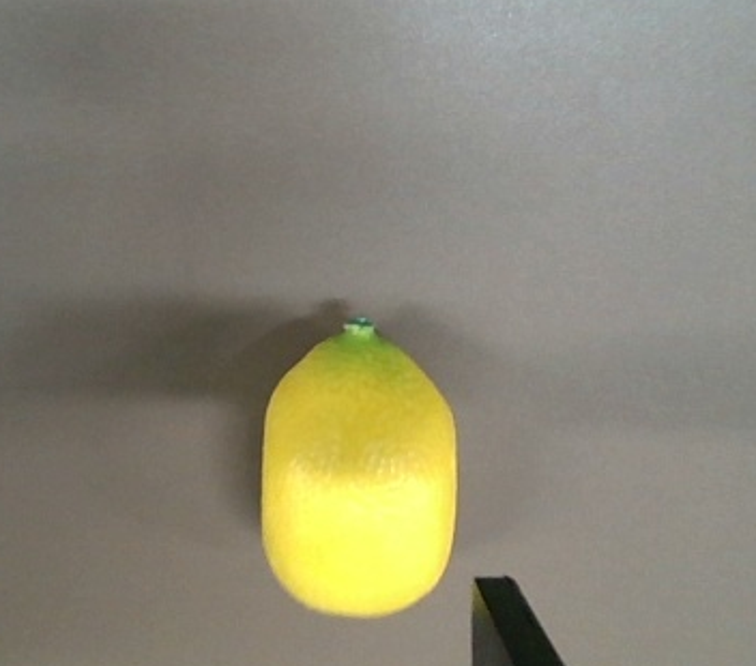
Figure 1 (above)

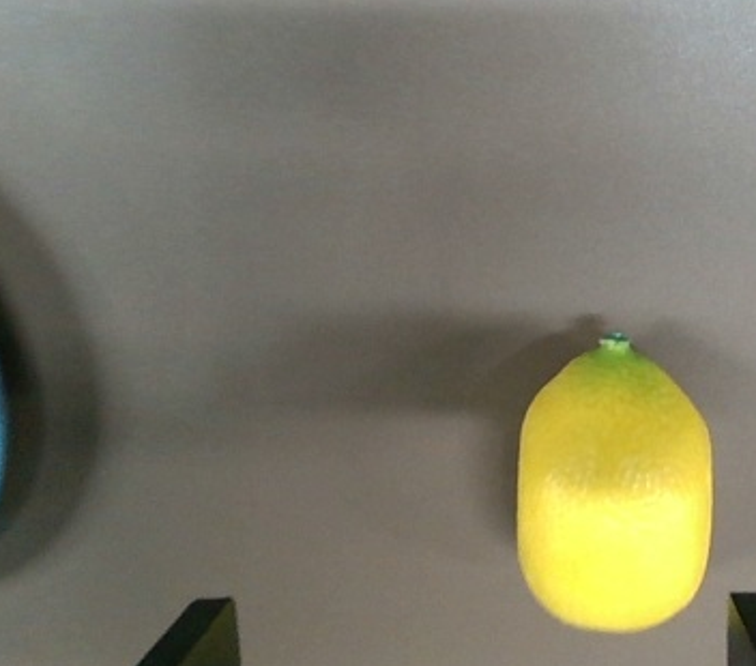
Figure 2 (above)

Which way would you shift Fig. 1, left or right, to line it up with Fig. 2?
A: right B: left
A
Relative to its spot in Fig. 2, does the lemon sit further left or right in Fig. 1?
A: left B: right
A
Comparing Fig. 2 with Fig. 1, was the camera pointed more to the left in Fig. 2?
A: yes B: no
A
